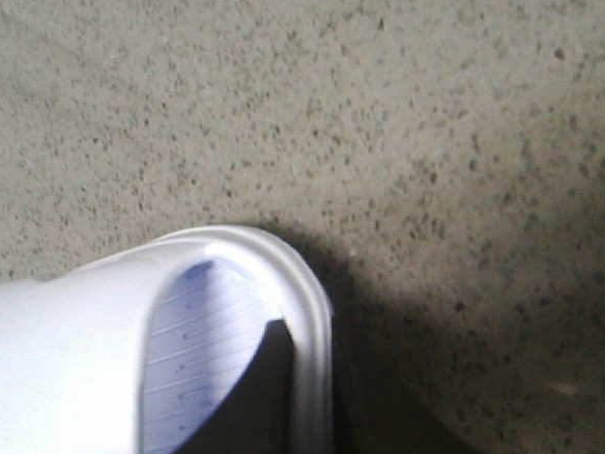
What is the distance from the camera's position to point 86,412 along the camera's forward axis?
15.1 cm

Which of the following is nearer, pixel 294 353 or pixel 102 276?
pixel 294 353

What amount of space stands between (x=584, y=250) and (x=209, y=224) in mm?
115

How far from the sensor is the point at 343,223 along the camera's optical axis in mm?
149

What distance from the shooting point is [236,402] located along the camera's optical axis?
0.267ft

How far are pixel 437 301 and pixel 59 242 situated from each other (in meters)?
0.167

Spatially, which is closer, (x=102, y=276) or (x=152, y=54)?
(x=102, y=276)

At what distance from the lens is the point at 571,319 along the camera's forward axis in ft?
0.368

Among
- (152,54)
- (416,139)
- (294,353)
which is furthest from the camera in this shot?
(152,54)

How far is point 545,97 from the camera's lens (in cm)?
12.6

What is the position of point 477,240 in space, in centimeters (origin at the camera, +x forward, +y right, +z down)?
(12.7, 4.4, 0.4)

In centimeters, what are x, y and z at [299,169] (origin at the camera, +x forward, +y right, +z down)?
(16.2, -0.1, -1.8)

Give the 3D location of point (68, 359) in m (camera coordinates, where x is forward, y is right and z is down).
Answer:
(0.163, -0.073, 0.042)

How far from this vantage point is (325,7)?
0.172 m

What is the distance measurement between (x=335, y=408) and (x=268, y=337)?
0.095 feet

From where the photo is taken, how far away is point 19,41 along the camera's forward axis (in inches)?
11.24

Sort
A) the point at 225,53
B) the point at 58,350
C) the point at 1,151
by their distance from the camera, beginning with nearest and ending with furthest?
the point at 58,350 < the point at 225,53 < the point at 1,151

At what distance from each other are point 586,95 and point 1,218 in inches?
9.92

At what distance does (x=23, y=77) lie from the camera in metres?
0.273

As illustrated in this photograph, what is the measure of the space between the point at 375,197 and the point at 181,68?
0.351 ft

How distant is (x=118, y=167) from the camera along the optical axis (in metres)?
0.212

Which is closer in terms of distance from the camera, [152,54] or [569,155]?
[569,155]
